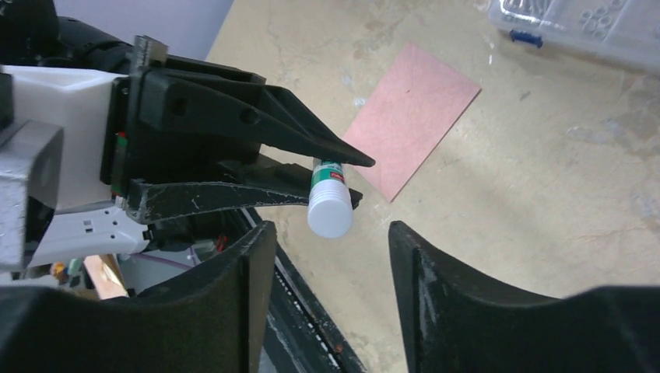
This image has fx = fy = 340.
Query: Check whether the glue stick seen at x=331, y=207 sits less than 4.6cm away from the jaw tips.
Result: Yes.
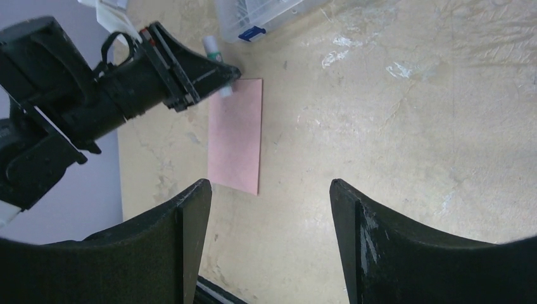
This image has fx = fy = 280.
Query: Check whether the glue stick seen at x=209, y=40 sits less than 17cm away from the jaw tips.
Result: No.
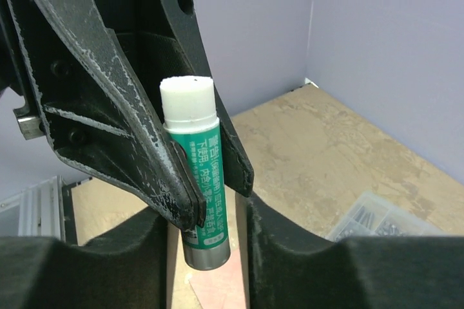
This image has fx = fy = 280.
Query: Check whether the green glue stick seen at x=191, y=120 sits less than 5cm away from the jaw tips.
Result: No.
